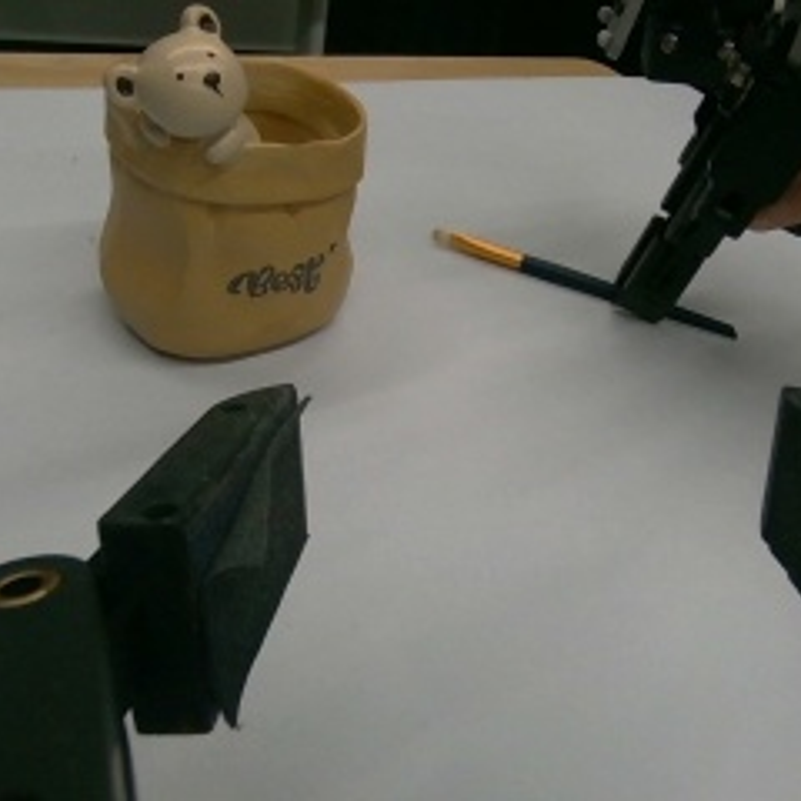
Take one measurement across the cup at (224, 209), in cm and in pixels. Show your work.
Real span ≈ 7.5 cm
Edge pixels: (109, 207), (352, 212)
Span in pixels = √((352 − 109)² + (212 − 207)²) = 243 px
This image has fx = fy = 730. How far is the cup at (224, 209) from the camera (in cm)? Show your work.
Depth = focal length × real span ÷ span in pixels = 730 × 7.5 ÷ 243 = 22.5 cm
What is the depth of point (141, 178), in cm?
20.8
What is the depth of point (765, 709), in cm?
19.9
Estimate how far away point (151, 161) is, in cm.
20.3
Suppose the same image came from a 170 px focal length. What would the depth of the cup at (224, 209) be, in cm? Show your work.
Depth = focal length × real span ÷ span in pixels = 170 × 7.5 ÷ 243 = 5.2 cm
